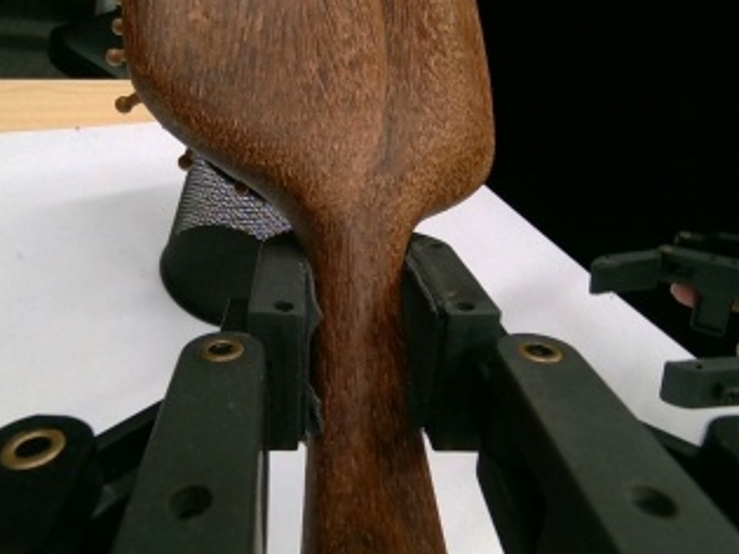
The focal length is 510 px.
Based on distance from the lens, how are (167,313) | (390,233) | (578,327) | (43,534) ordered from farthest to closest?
(578,327) → (167,313) → (390,233) → (43,534)

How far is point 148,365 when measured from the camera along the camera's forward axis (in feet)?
0.814

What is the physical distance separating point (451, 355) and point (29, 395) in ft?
0.699

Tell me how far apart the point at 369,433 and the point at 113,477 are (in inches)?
1.56

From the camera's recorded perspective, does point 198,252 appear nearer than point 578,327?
Yes

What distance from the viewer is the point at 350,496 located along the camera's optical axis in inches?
3.09

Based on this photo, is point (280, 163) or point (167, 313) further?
point (167, 313)

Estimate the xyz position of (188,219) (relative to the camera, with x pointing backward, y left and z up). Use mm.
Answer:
(-271, 99, 32)

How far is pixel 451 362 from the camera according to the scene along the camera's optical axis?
0.259 ft

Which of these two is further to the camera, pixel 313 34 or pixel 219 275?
pixel 219 275

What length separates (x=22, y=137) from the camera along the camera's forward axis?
1.041 feet

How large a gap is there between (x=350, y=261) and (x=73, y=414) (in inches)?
7.48

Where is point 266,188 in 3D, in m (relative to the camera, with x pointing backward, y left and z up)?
(-0.095, 0.020, 0.017)

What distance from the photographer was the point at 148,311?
27.0 centimetres

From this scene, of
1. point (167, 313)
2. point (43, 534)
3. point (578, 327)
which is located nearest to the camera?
point (43, 534)

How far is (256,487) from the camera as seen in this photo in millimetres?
50

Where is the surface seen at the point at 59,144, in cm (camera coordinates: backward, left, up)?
(-32.9, 21.2, 9.1)

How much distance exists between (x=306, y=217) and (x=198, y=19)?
0.042 metres

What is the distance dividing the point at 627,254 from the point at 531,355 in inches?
11.77

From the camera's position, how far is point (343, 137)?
0.094 m

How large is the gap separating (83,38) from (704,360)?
3.342 ft

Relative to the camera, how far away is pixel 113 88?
44.0 cm

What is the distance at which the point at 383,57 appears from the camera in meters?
0.099
